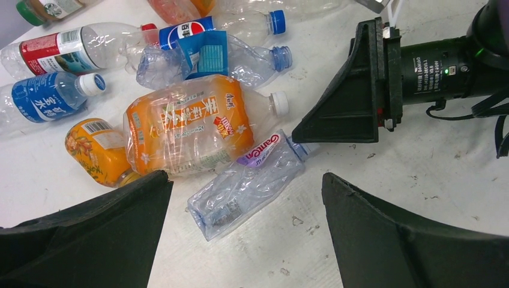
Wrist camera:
If you swept your eyes down from the top edge of the picture, which of the white cap at (92, 84) or the small orange bottle at (94, 142) would you come to first?
(1) the white cap
(2) the small orange bottle
(1) the white cap
If one arm comes in from the left edge of the photo and another from the right, which arm is nearer to the white cap at (92, 84), left or right?
(1) right
(2) left
(2) left
